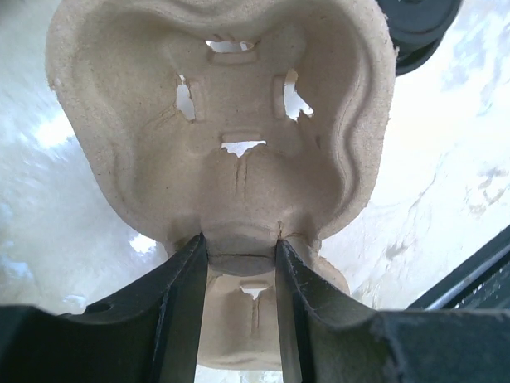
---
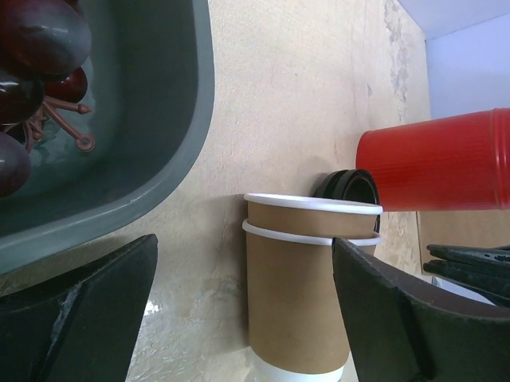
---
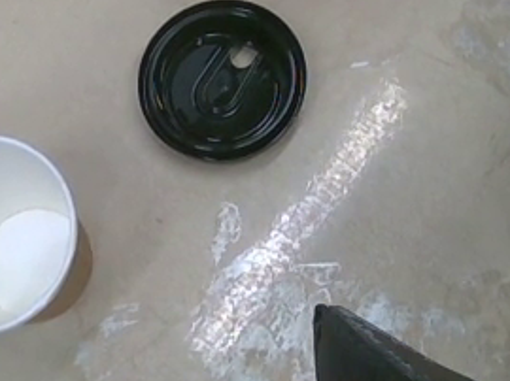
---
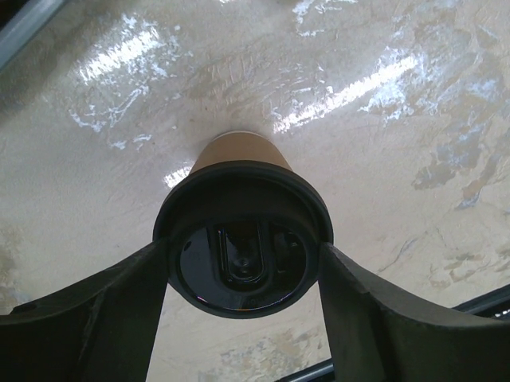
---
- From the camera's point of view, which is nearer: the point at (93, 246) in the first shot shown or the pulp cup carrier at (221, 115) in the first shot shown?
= pulp cup carrier at (221, 115) in the first shot shown
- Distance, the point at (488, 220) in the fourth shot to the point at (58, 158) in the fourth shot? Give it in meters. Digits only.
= 0.371
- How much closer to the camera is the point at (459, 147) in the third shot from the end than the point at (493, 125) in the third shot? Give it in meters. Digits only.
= 0.111
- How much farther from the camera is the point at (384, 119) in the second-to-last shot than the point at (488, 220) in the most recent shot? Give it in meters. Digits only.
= 0.119
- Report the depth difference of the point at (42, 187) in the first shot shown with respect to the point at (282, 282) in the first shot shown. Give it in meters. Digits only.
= 0.101
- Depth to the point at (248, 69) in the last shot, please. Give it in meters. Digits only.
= 0.203
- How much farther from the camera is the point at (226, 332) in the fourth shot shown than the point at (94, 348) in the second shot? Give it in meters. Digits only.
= 0.232
